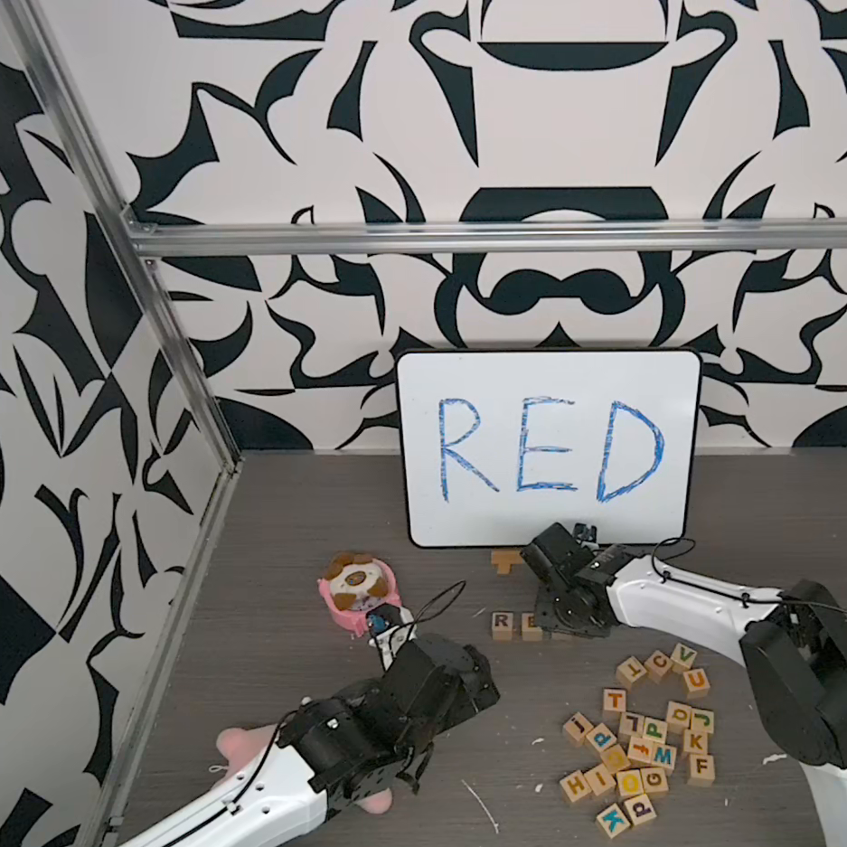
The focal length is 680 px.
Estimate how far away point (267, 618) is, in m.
1.01
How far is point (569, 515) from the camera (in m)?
1.01
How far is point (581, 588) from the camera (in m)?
0.73
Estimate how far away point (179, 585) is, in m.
1.12
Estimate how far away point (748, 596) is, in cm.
59.2
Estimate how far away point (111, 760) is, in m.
0.93
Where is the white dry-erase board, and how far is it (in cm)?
(496, 449), 97.4 cm
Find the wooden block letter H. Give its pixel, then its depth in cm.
(575, 784), 84.0 cm
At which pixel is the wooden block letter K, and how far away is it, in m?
(614, 820), 0.812 m
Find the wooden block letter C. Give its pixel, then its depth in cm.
(659, 664), 93.8 cm
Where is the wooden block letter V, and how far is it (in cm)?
(679, 663), 94.8 cm
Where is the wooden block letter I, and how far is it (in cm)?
(600, 780), 84.2 cm
